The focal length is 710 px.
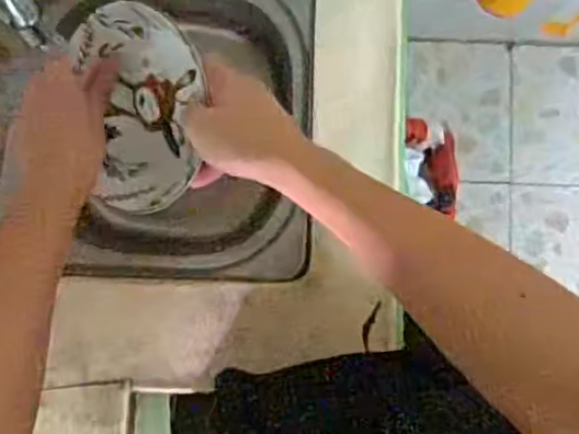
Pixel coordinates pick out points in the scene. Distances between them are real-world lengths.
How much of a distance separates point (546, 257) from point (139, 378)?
105.9 cm

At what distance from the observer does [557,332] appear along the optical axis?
384mm

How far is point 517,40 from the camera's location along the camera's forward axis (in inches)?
56.36

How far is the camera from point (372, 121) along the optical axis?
0.685 metres

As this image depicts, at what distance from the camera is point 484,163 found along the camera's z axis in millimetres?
1514

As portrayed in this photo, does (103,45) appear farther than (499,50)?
No

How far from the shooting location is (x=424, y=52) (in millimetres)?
1486

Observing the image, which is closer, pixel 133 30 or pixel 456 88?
pixel 133 30

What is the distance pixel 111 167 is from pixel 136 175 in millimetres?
23

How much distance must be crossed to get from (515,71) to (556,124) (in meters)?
0.141

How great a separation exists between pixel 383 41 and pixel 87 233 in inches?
13.56

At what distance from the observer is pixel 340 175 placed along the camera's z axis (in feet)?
1.557

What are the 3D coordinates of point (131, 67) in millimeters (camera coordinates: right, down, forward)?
(-139, -131, 610)

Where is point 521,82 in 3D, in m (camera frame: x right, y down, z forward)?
(0.486, -0.286, 1.503)

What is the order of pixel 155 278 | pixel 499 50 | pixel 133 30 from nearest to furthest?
pixel 133 30
pixel 155 278
pixel 499 50

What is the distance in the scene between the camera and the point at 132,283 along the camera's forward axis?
0.698 metres

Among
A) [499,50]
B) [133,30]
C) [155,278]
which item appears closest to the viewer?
[133,30]

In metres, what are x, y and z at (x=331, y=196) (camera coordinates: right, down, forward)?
(0.027, -0.014, 0.471)

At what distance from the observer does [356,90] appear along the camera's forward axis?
680mm

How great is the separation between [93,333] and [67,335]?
0.98 inches

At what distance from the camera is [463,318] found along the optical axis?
0.415 m

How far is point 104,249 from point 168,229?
0.210ft
